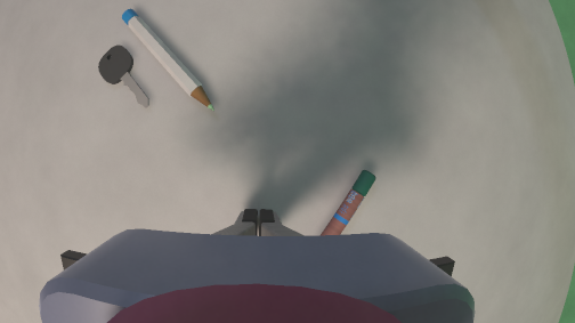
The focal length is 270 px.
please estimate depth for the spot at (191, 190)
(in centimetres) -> Somewhere near 15.4cm.
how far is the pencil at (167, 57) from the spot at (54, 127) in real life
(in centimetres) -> Estimated: 10.5cm.
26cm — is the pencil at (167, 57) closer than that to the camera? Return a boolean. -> True
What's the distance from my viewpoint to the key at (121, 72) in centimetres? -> Depth: 14.3cm.
